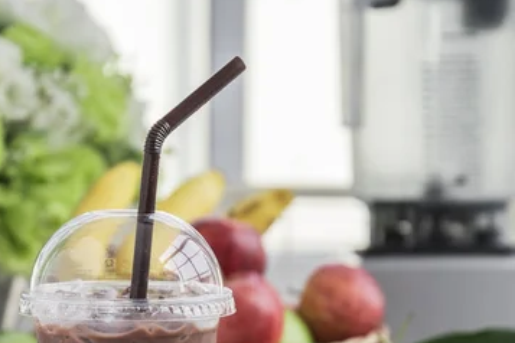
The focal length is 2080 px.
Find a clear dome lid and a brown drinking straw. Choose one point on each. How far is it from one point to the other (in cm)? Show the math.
Clear dome lid: pixel (108, 270), depth ≈ 100.6 cm
Brown drinking straw: pixel (153, 167), depth ≈ 99.5 cm
Offset across the image ≈ 5.4 cm
Depth offset = 100.6 − 99.5 = 1.1 cm
Total distance = √(offset across the image² + depth offset²) = √(5.4² + 1.1²) = 5.5 cm
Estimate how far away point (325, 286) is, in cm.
144.1
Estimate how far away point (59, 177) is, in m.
1.436
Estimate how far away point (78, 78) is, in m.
1.443
